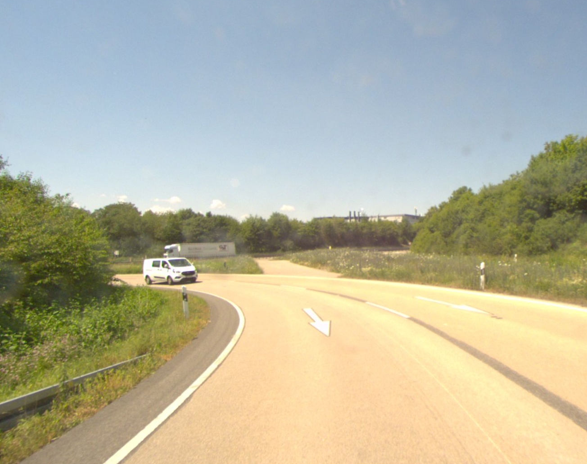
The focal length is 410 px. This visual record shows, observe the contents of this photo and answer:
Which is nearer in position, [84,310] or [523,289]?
[523,289]

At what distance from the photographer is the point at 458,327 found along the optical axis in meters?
8.23

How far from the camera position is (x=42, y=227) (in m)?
13.8

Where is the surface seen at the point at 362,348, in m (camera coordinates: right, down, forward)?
(1.33, 2.15, 7.27)

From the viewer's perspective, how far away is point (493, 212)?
2130 inches

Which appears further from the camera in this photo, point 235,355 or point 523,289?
point 523,289

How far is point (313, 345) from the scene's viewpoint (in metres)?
8.04

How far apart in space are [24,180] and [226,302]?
898cm

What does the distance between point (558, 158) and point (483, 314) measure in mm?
46654

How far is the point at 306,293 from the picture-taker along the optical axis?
64.2 ft

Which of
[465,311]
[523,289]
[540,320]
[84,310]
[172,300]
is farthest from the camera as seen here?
[172,300]

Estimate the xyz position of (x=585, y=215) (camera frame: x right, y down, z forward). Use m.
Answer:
(30.53, -1.92, 37.67)

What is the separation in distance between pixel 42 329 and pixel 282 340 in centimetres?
516

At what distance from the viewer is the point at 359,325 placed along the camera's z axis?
9788 millimetres

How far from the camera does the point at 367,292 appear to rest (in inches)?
683

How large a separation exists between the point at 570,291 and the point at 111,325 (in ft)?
39.8

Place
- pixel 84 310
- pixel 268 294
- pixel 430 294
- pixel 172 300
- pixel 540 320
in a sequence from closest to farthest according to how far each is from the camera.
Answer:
pixel 540 320 < pixel 84 310 < pixel 430 294 < pixel 268 294 < pixel 172 300

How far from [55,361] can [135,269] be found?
1735 inches

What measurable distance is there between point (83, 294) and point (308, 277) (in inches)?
699

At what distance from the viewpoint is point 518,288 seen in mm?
12084

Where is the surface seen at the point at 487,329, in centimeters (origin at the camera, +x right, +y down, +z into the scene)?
(403, 199, 769)

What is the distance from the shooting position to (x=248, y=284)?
2790 cm

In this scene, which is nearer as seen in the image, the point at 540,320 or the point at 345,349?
the point at 345,349
